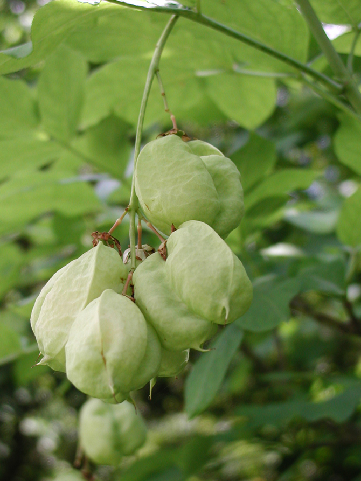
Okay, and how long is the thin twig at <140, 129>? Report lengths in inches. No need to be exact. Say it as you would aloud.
Three inches
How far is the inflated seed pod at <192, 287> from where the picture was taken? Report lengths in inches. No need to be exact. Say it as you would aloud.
Eight inches
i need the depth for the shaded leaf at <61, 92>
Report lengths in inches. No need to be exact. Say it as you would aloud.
Thirteen inches
